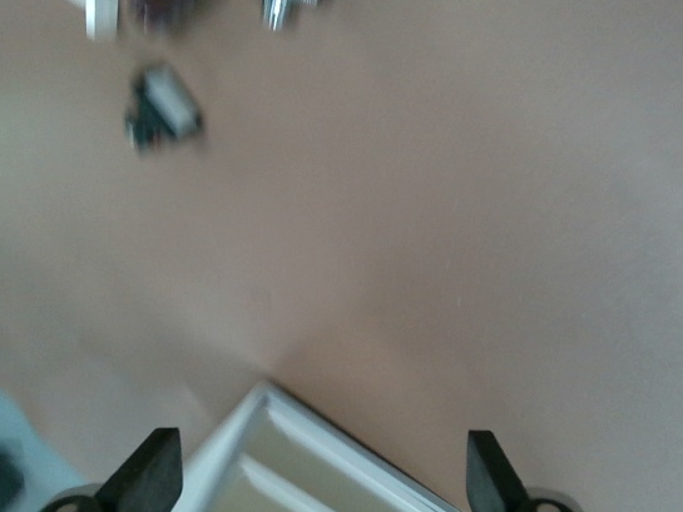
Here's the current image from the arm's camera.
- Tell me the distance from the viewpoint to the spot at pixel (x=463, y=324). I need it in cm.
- It's roughly 40.7 cm from the lens.
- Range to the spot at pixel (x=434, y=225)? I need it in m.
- The depth is 0.371 m.
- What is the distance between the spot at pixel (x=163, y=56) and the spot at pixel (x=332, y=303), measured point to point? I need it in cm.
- About 23.8 cm, straight-line.
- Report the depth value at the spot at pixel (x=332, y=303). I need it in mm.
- About 437 mm.
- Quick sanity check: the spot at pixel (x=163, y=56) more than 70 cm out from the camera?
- nope
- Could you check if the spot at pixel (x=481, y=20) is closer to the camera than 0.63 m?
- yep
